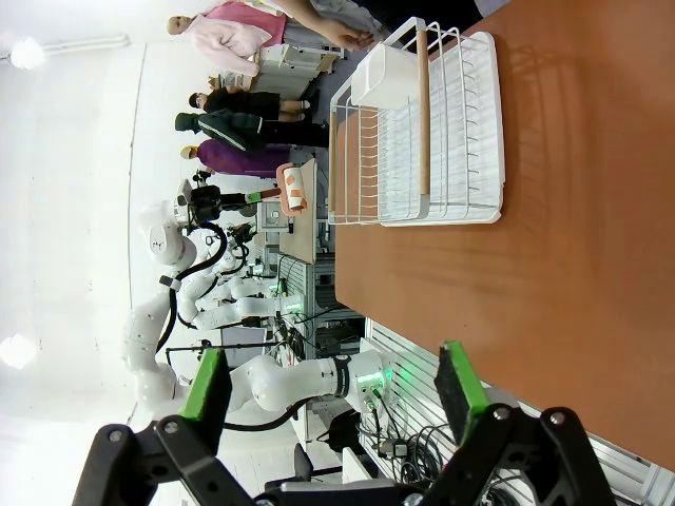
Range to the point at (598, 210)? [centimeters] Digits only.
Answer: 37.2
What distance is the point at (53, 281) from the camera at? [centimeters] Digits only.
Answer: 322.5
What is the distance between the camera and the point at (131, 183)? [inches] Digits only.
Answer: 136.0
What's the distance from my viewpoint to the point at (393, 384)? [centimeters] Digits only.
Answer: 107.6
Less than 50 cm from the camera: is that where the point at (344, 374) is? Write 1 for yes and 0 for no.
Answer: 0
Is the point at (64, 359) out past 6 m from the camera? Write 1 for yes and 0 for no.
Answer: 0
